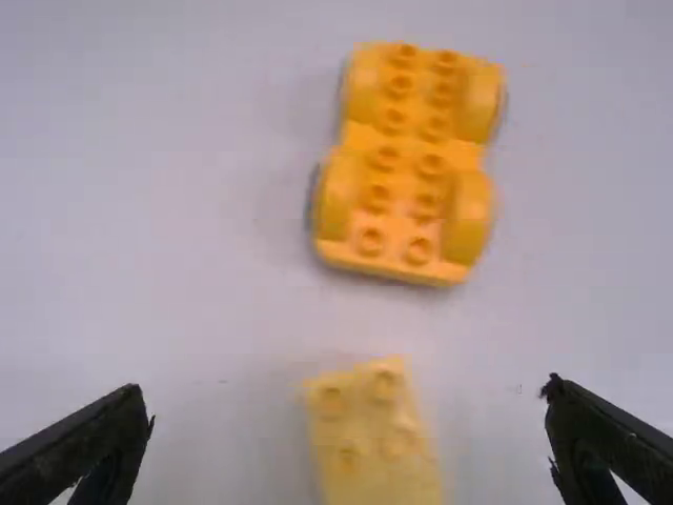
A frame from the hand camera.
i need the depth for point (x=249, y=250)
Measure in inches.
Close to 6.3 in.
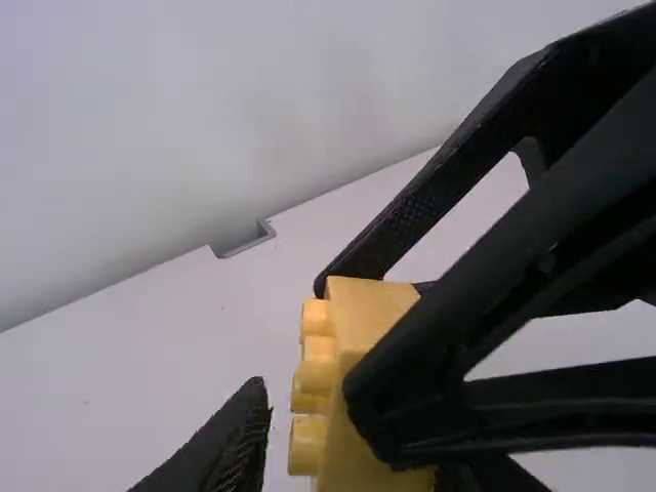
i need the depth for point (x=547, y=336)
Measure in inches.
Close to 13.1 in.
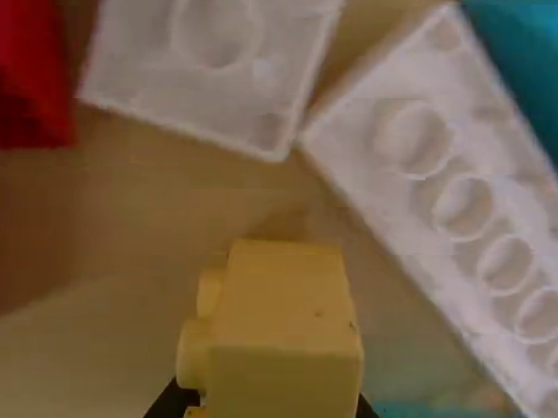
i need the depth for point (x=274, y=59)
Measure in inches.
Close to 2.9 in.
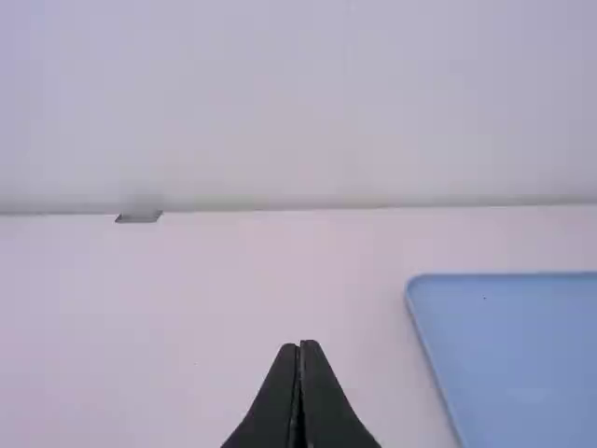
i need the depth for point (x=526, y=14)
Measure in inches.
Close to 18.4 in.
